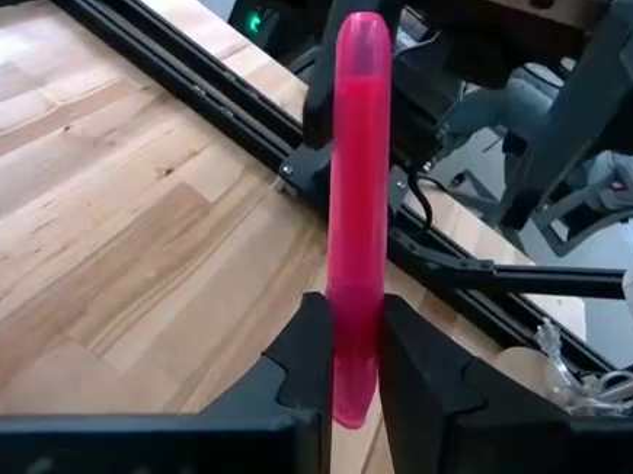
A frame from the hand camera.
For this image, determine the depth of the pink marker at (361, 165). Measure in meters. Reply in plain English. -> The pink marker at (361, 165) appears at a camera distance of 0.089 m.
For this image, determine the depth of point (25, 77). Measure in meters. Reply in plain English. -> Point (25, 77) appears at a camera distance of 0.410 m.
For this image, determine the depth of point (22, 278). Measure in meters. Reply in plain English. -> Point (22, 278) appears at a camera distance of 0.310 m.
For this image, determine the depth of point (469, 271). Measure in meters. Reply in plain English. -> Point (469, 271) appears at a camera distance of 0.477 m.
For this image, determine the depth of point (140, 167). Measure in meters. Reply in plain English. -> Point (140, 167) appears at a camera distance of 0.412 m.
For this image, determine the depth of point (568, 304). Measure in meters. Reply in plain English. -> Point (568, 304) appears at a camera distance of 0.598 m.
